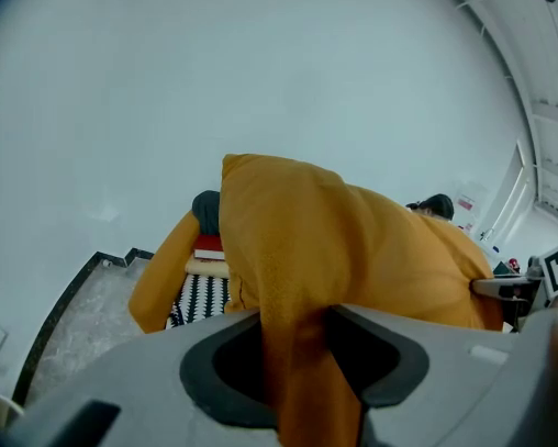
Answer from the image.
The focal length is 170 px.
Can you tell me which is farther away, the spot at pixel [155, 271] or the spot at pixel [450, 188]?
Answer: spot at pixel [450, 188]
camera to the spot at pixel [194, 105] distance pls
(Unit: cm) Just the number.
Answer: 68.5
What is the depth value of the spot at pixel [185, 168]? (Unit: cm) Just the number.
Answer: 83.3
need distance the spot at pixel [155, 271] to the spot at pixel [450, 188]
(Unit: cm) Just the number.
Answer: 213.4
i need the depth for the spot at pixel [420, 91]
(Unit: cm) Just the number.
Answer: 66.0
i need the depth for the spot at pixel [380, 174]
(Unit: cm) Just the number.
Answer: 93.7
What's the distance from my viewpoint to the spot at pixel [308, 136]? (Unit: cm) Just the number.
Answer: 81.5
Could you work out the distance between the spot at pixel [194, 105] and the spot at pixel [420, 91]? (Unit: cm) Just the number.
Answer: 132.8
